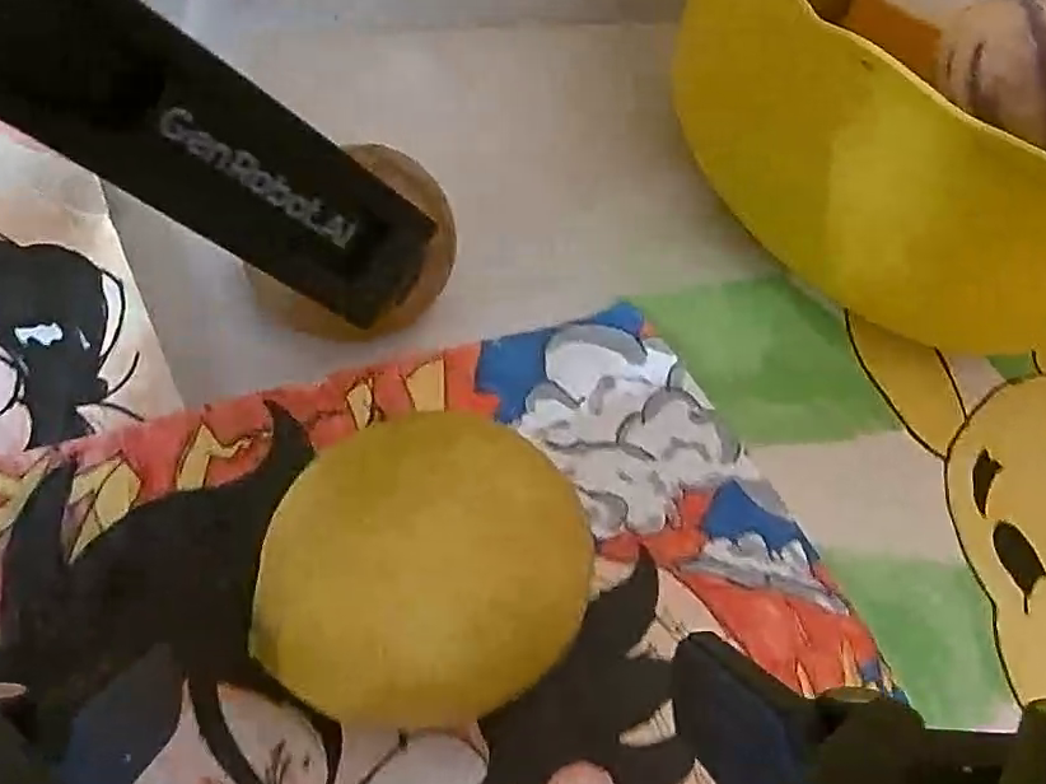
> The yellow bowl at <863, 180> is the target. Which way does the plain yellow fruit at <424, 574> have to move in the image to reach it, right or left?
Right
> Which way across the photo must the streaked fruit at <1035, 84> be dragged so that it reaches the yellow bowl at <863, 180>? Answer right or left.
Left
> Based on the image, is the plain yellow fruit at <424, 574> less than 10cm across?
Yes
